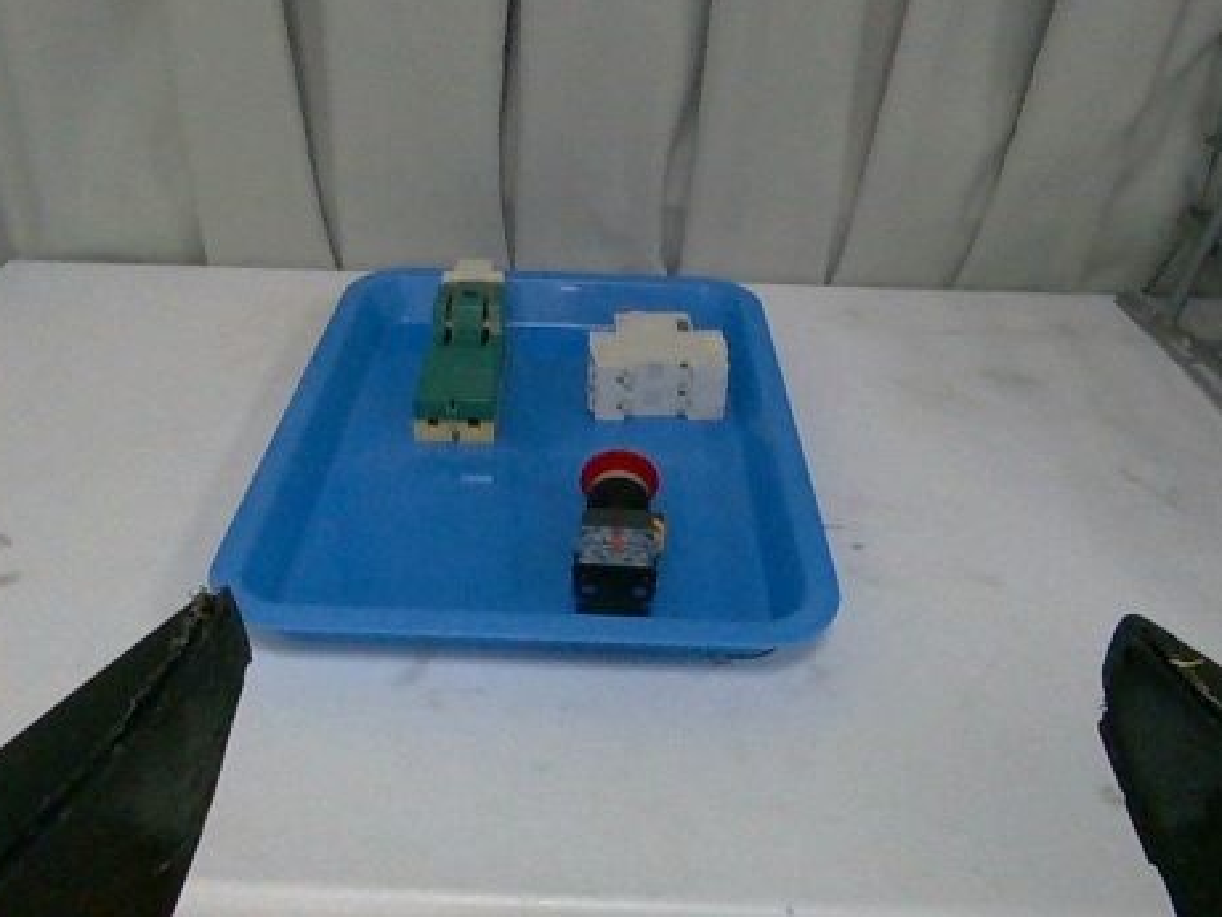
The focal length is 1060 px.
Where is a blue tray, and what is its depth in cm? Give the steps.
Location: (367, 532)
Edges: (269, 449), (805, 471)
Span in the image = √((805 − 269)² + (471 − 449)²) = 536 px
True span ≈ 26.1 cm
Depth = focal length × true span ÷ span in the image = 1060 × 26.1 ÷ 536 = 51.6 cm
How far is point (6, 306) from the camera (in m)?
0.714
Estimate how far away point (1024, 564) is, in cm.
50.6
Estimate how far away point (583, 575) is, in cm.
45.8
